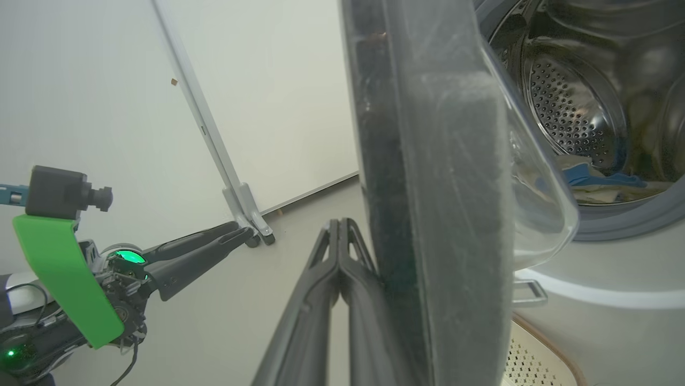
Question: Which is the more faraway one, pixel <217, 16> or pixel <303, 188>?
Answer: pixel <303, 188>

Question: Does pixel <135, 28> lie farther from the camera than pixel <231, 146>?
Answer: No.

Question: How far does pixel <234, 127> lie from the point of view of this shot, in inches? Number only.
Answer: 41

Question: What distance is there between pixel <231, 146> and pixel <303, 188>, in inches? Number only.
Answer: 15

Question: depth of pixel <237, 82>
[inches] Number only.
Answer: 40

